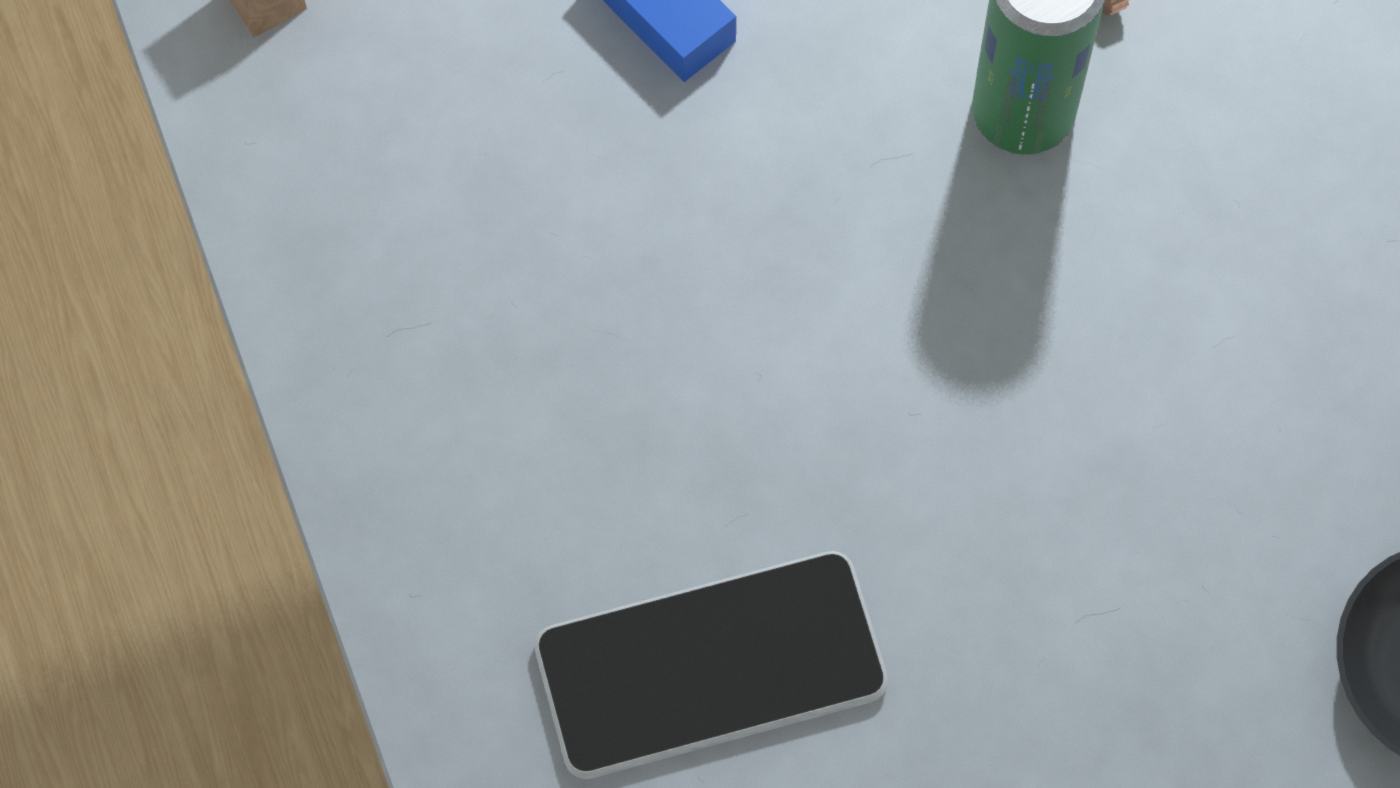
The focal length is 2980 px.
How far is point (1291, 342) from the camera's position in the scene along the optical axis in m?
1.460

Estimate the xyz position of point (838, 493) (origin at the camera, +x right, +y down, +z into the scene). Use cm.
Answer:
(6.7, 4.8, 143.3)

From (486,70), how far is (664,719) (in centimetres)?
35.6

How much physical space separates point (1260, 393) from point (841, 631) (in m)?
0.241

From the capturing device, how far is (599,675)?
1.392 metres

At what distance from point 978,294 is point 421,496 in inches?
11.48

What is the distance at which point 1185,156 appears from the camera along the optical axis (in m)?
1.498

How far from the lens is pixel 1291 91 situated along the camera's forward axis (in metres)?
1.511

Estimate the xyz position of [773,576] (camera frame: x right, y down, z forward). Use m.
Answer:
(0.035, 0.086, 1.410)

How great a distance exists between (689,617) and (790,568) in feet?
0.176

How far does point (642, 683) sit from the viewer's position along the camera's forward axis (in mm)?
1391

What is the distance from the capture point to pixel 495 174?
4.912 ft

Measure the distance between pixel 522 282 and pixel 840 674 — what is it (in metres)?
0.256

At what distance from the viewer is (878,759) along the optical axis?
1385 mm

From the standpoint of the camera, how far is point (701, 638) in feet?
4.588

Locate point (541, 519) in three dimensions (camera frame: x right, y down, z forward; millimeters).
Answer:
(-76, 60, 1430)

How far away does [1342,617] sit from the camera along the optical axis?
1.386 meters

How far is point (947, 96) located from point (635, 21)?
163 millimetres
